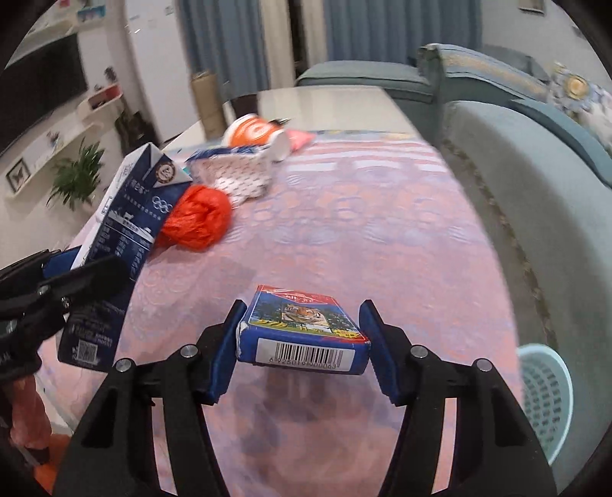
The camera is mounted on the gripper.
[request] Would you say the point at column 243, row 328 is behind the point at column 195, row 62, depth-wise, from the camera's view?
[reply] No.
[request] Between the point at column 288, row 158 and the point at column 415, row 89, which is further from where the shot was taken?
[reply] The point at column 415, row 89.
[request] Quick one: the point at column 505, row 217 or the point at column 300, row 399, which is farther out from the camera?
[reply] The point at column 505, row 217.
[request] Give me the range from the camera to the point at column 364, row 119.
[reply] 508 millimeters.
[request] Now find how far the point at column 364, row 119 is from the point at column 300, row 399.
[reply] 581 millimeters.
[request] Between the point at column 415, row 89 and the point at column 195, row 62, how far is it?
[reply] 2097 millimeters.
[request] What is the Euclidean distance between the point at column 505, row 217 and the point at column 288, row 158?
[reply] 613 millimeters.
